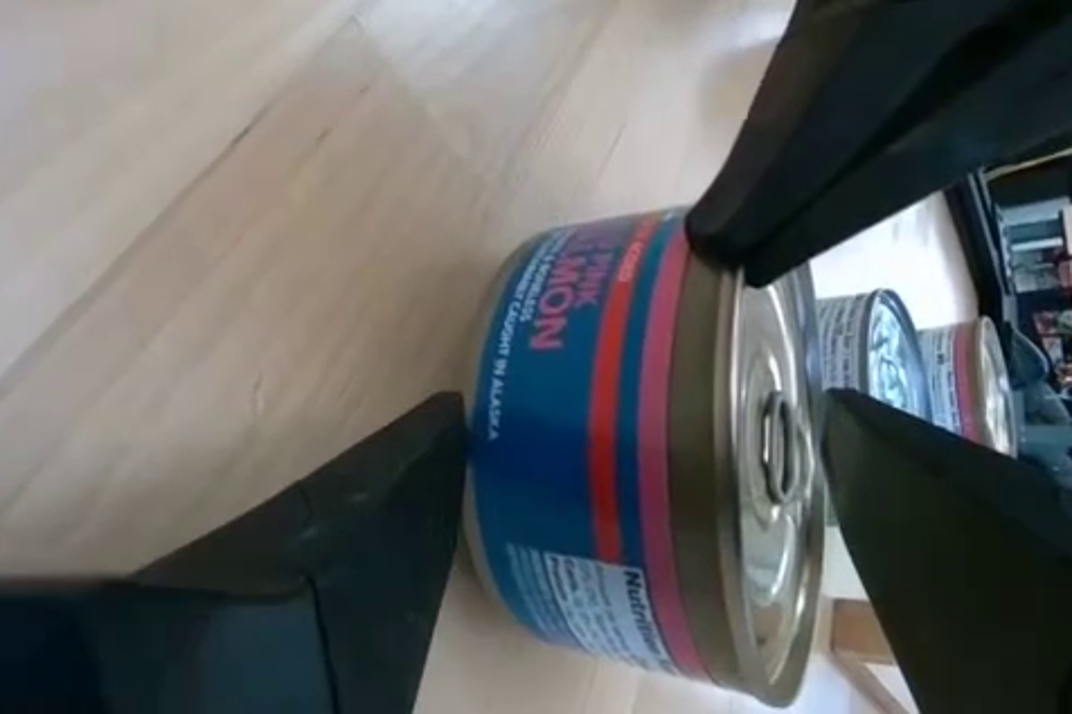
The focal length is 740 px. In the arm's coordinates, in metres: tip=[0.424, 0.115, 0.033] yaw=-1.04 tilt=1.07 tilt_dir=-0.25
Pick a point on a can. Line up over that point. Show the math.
Can: at (645, 501)
Spot straight below the gripper: (631, 432)
Gap right in the image ≈ 0.000 m
Gap up in the image ≈ -0.010 m
Image right, in the arm's axes = (cos(yaw), sin(yaw)) = (cos(-1.04), sin(-1.04)) = (0.506, -0.862)
Image up, in the arm's axes = (-sin(yaw), cos(yaw)) = (0.862, 0.506)
Move = gap right · image right + gap up · image up = 0.000 · (0.506, -0.862) + (-0.010) · (0.862, 0.506) = (-0.009, -0.005) m
Target = tip + move = (0.424, 0.115) + (-0.009, -0.005) = (0.415, 0.110) m
Length of the move = √((-0.009)² + (-0.005)²) = 0.010 m
Lined up to begin with (within 0.02 m)? 0.010 < 0.02, so yes
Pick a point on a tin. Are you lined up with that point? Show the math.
Tin: at (969, 390)
Spot straight below the gripper: (631, 432)
Gap right in the image ≈ 0.299 m
Gap up in the image ≈ 0.053 m
Image right, in the arm's axes = (cos(yaw), sin(yaw)) = (cos(-1.04), sin(-1.04)) = (0.506, -0.862)
Image up, in the arm's axes = (-sin(yaw), cos(yaw)) = (0.862, 0.506)
Move = gap right · image right + gap up · image up = 0.299 · (0.506, -0.862) + 0.053 · (0.862, 0.506) = (0.197, -0.231) m
Target = tip + move = (0.424, 0.115) + (0.197, -0.231) = (0.621, -0.116) m
Length of the move = √(0.197² + (-0.231)²) = 0.304 m
Lined up (within 0.02 m)? 0.304 ≥ 0.02, so no
